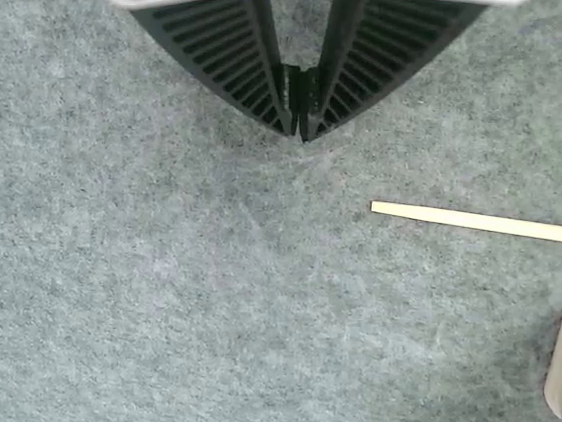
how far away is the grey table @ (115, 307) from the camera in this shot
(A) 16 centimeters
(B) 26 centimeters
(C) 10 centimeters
B

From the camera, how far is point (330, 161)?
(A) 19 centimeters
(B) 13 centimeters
A

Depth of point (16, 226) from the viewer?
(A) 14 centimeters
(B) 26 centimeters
B

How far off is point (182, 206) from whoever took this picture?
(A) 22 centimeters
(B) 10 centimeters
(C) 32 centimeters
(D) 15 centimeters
A

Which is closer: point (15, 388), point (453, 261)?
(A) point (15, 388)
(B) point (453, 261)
B

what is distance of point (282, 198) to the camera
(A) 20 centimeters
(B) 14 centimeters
A

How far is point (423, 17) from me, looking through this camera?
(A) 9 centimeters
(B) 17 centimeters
A

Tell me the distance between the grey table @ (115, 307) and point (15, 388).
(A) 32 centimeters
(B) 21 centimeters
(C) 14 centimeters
C

